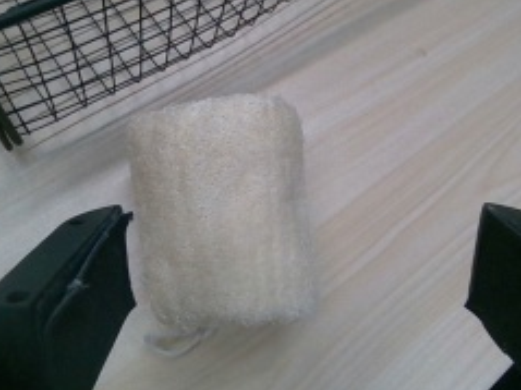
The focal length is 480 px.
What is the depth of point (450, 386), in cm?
21.8
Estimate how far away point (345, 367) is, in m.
0.209
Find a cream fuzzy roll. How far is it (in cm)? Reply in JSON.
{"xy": [225, 229], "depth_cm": 15.0}
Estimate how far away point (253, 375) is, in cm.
19.9
